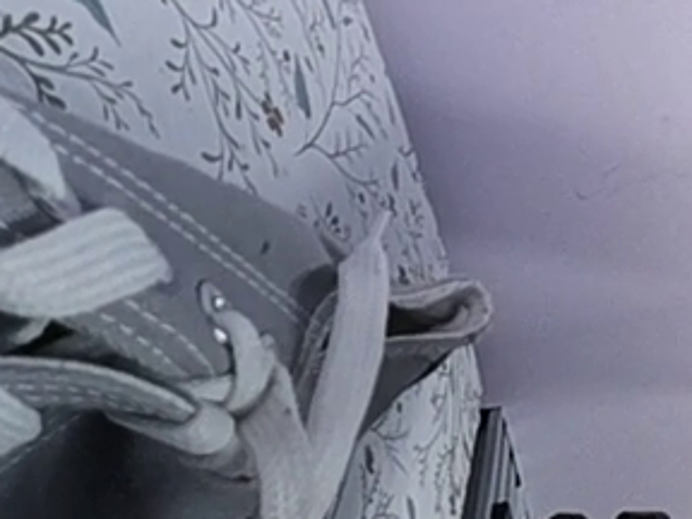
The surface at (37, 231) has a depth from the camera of 7.6 centimetres.
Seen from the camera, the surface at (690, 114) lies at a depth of 57.3 centimetres.
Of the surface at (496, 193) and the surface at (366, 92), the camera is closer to the surface at (366, 92).
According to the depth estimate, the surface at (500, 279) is 63.5 centimetres from the camera.
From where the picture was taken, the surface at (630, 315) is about 63.7 centimetres away.
